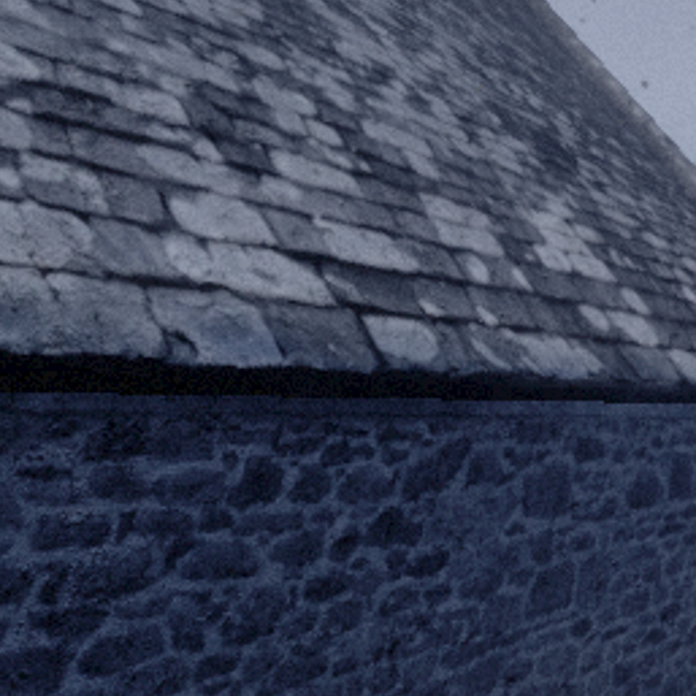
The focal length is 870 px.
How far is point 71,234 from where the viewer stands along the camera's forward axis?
11.4 ft

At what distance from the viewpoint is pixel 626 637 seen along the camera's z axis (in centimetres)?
615

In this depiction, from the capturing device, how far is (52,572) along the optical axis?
11.1 feet

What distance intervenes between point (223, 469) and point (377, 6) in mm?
5207

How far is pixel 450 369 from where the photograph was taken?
4.26 m

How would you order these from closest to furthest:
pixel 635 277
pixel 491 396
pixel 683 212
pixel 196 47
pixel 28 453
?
pixel 28 453
pixel 491 396
pixel 196 47
pixel 635 277
pixel 683 212

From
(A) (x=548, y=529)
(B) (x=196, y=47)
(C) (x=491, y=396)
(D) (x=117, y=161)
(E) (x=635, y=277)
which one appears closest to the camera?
(D) (x=117, y=161)

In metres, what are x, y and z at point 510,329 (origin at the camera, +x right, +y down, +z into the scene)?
(0.95, -0.12, 4.94)

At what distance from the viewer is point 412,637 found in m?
4.64

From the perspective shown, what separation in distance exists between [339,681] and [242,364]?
68.5 inches

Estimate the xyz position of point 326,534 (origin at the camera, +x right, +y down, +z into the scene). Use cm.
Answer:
(-5, 82, 416)

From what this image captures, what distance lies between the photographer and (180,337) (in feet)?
11.1

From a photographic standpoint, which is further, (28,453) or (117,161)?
(117,161)

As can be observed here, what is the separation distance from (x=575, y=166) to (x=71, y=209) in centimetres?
559

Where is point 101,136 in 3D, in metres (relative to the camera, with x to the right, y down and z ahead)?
(-1.00, -0.92, 3.96)

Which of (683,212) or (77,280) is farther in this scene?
(683,212)

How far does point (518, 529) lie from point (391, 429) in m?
1.30

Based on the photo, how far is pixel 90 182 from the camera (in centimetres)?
372

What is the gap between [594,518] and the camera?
567 cm

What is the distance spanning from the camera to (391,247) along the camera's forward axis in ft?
15.7

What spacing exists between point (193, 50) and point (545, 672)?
4.24 m

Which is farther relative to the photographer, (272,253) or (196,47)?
(196,47)

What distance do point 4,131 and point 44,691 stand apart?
79.6 inches
